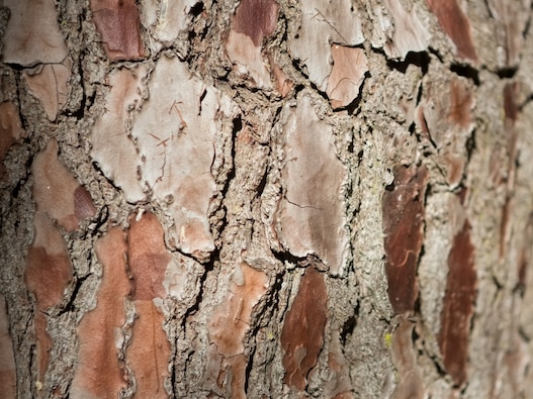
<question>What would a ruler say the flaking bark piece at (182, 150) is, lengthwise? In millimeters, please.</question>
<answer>119</answer>
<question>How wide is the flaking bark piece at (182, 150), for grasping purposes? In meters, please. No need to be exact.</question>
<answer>0.05</answer>
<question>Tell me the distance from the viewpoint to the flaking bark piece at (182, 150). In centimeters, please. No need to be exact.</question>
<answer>59</answer>
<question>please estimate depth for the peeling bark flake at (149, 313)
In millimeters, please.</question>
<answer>597</answer>
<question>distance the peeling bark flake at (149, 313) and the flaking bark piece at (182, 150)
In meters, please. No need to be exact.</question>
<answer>0.10</answer>
